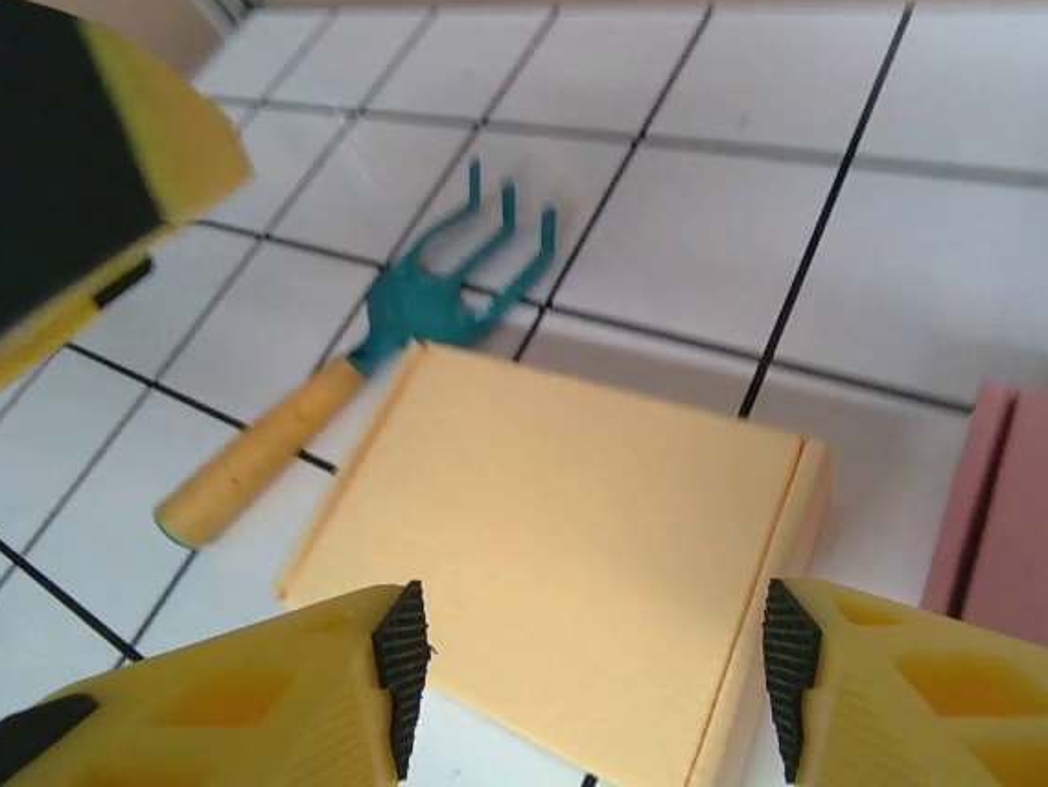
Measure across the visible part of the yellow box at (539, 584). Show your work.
Physical size ≈ 10.0 cm
Opposite edges: (498, 719), (601, 388)
Size in the image = √((601 - 498)² + (719 - 388)²) = 347 px
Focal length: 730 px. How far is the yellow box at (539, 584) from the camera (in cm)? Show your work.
Distance = focal length × physical size / size in the image = 730 × 10.0 / 347 = 21.0 cm
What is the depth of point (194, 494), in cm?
30.2
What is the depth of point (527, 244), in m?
0.340
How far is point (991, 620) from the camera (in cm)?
16.7
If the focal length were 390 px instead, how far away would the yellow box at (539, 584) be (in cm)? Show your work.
Distance = focal length × physical size / size in the image = 390 × 10.0 / 347 = 11.2 cm
